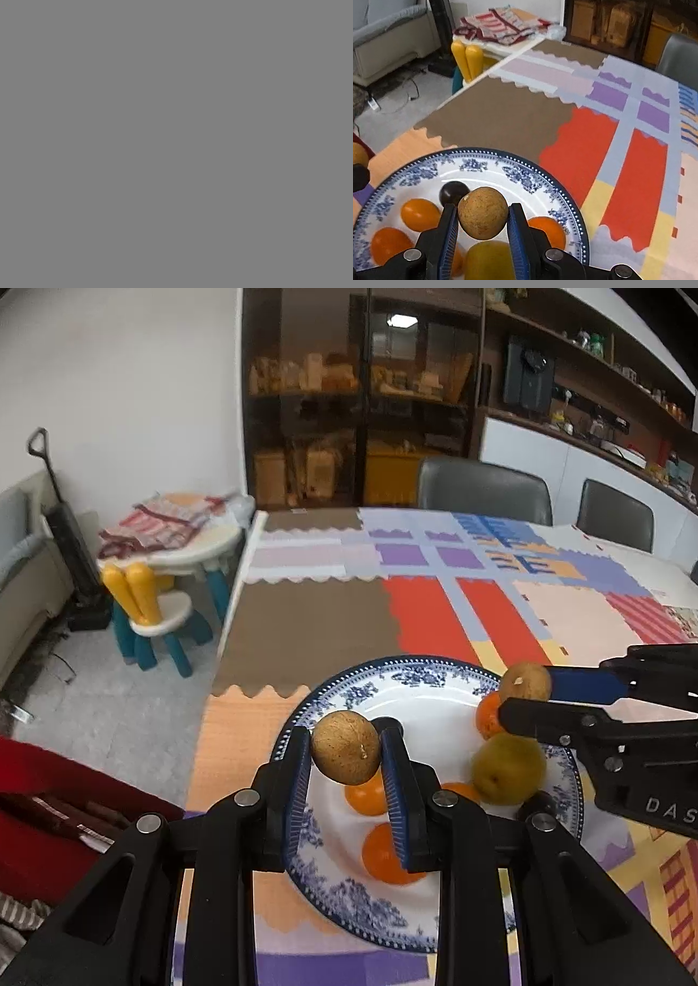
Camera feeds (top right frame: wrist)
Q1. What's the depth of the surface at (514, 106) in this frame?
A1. 33.9 centimeters or so.

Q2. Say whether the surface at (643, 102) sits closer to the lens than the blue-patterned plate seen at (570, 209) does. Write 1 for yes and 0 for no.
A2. 0

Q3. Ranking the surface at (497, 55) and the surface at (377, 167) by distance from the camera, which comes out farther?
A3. The surface at (497, 55) is deeper.

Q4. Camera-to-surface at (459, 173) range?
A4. I'd estimate 23.7 centimeters.

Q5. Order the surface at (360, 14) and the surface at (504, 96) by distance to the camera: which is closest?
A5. The surface at (504, 96), I think.

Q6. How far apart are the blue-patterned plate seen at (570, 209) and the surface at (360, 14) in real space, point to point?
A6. Roughly 281.5 centimeters in a straight line.

